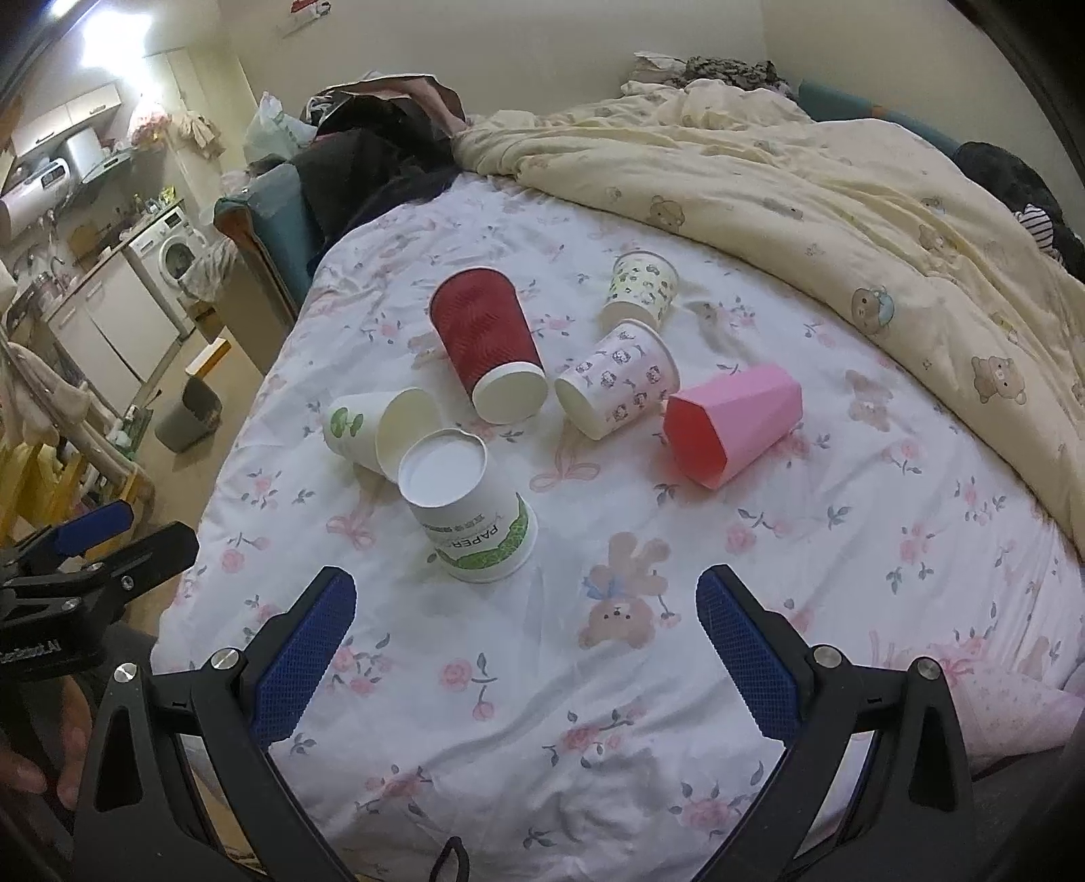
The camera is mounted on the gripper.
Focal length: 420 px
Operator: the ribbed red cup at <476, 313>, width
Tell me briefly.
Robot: Probably around 2.7 inches.
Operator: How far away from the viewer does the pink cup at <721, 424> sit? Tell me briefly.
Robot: Around 9.1 inches.
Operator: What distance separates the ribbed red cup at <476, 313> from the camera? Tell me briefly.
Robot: Depth: 12.9 inches.
